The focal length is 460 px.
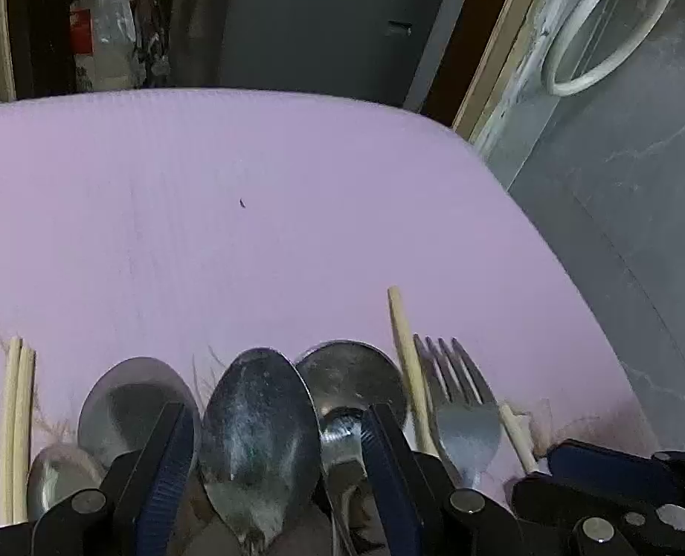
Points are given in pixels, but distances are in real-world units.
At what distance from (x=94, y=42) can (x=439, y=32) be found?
36.70 inches

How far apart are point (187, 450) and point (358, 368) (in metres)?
0.06

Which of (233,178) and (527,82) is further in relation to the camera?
(527,82)

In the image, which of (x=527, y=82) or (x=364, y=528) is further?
(x=527, y=82)

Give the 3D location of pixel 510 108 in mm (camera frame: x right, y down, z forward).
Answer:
(279, -274, 674)

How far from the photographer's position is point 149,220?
17.0 centimetres

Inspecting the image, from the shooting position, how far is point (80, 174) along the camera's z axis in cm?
16.7

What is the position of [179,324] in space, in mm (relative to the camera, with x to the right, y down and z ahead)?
(-57, 16, 153)

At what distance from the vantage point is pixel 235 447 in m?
0.12

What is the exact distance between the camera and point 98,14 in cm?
101.2

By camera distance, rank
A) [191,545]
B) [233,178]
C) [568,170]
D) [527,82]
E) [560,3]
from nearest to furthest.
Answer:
[191,545] < [233,178] < [560,3] < [527,82] < [568,170]

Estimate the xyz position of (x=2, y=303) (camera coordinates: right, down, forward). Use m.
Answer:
(-0.121, 0.008, 0.132)

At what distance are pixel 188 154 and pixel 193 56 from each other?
98.1cm

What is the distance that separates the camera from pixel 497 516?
0.239ft

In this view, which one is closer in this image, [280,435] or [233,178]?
[280,435]

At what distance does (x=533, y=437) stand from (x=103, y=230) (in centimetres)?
18.9

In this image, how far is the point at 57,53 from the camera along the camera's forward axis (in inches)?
37.84

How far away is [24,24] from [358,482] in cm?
63.5

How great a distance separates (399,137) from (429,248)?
81 mm

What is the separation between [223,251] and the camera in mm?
175

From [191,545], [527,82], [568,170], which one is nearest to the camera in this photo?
[191,545]

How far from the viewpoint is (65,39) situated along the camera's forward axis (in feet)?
3.18

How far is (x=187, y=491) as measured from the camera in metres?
0.12
